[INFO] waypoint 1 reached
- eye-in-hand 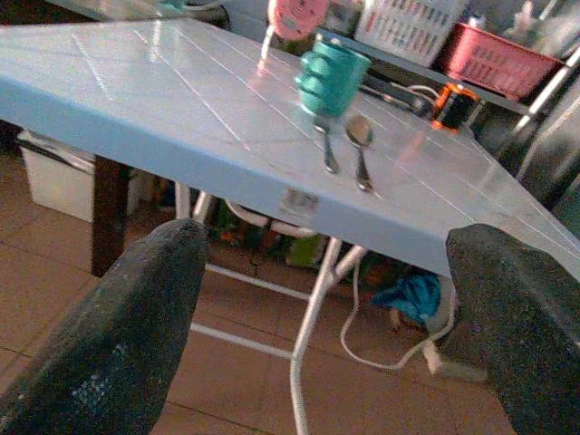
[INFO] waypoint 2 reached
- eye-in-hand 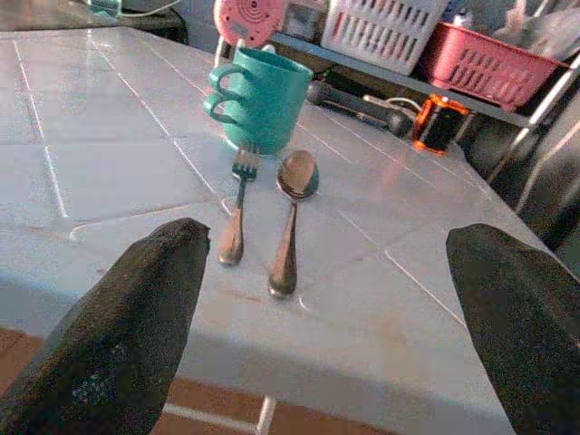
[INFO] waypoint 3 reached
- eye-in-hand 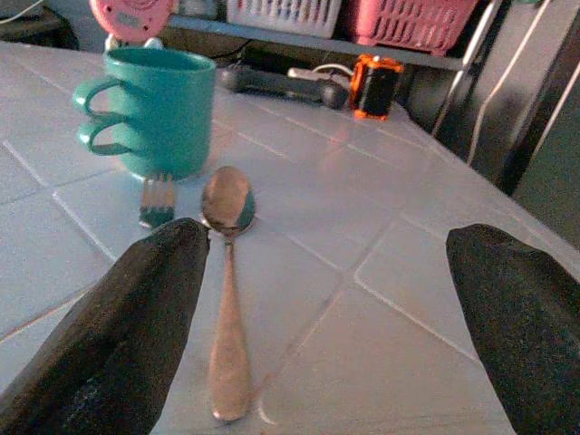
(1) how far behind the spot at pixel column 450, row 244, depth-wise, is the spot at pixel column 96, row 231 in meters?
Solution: 0.137m
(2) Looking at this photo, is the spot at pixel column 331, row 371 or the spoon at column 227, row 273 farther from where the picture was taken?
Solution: the spoon at column 227, row 273
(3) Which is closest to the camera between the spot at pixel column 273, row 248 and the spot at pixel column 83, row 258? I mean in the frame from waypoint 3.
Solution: the spot at pixel column 83, row 258
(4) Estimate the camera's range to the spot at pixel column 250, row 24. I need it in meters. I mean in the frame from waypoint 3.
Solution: 0.702m
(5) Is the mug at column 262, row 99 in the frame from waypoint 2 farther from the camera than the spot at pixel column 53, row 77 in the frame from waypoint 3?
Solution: no
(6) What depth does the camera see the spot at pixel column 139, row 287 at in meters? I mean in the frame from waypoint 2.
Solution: 0.065m
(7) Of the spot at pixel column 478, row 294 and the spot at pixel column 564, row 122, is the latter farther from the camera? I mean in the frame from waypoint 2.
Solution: yes
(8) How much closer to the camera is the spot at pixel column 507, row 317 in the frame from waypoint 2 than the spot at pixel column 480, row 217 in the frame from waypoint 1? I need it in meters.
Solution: 0.348m
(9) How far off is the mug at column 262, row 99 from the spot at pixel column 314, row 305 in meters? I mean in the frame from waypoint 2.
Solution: 0.208m
